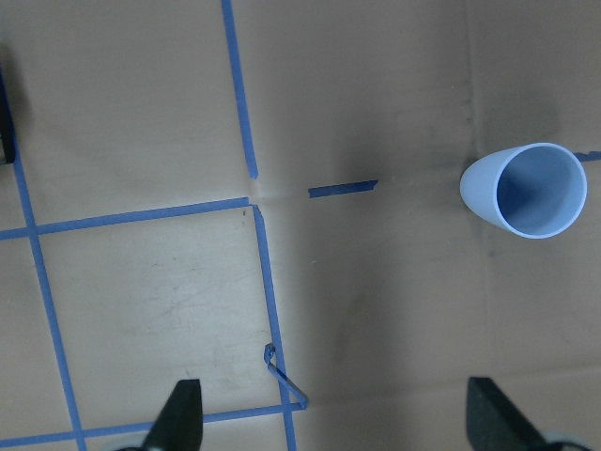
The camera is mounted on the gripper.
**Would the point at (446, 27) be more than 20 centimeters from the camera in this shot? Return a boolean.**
true

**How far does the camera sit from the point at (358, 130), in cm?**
45 centimeters

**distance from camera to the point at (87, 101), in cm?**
44 centimeters

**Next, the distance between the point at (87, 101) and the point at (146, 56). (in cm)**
8 centimeters

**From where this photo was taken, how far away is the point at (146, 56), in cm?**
43 centimeters

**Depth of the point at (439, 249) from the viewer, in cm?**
47 centimeters

